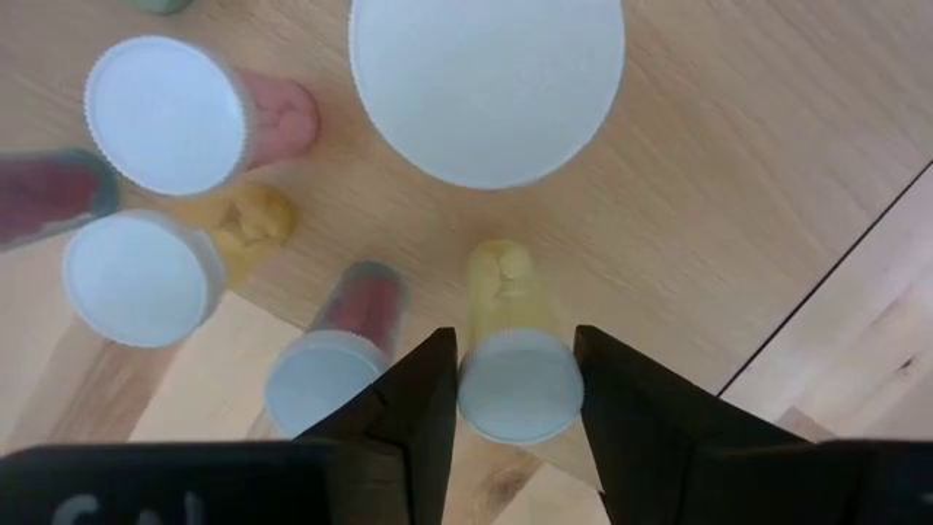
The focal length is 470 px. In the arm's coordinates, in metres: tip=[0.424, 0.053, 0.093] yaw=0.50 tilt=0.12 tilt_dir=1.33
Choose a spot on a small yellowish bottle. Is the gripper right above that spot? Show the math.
Small yellowish bottle: at (510, 292)
Going straight down, the gripper lands at: (514, 349)
Offset right in the image ≈ 0.001 m
Offset up in the image ≈ 0.010 m
Image right, in the arm's axes = (cos(yaw), sin(yaw)) = (cos(0.50), sin(0.50)) = (0.878, 0.479)
Image up, in the arm's axes = (-sin(yaw), cos(yaw)) = (-0.479, 0.878)
Move = offset right · image right + offset up · image up = 0.001 · (0.878, 0.479) + 0.010 · (-0.479, 0.878) = (-0.004, 0.009) m
New position = tip + move = (0.424, 0.053) + (-0.004, 0.009) = (0.420, 0.062) m
Distance to move = √((-0.004)² + 0.009²) = 0.010 m
Lined up (within 0.02 m)? 0.010 < 0.02, so yes
